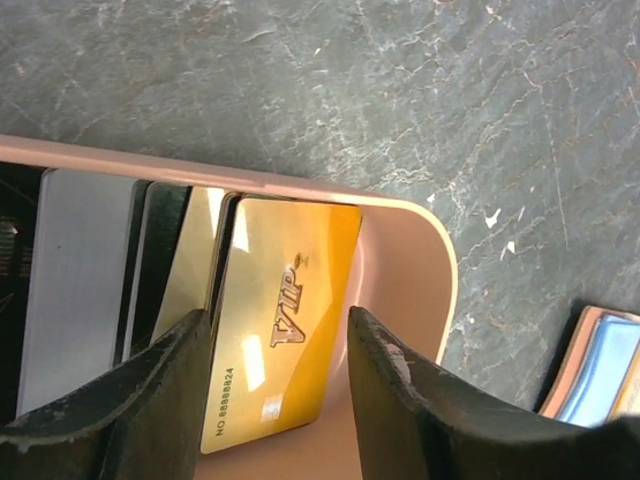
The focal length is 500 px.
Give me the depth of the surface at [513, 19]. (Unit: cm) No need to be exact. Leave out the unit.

22

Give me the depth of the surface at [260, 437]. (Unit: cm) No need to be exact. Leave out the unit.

17

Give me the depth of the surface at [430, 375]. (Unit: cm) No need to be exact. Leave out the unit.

9

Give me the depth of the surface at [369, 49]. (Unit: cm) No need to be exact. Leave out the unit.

18

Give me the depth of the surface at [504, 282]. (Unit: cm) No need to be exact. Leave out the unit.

26

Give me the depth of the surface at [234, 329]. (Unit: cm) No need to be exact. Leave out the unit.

15

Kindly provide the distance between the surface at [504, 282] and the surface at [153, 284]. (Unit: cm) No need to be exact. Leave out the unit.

19

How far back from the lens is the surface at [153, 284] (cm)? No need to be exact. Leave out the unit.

14

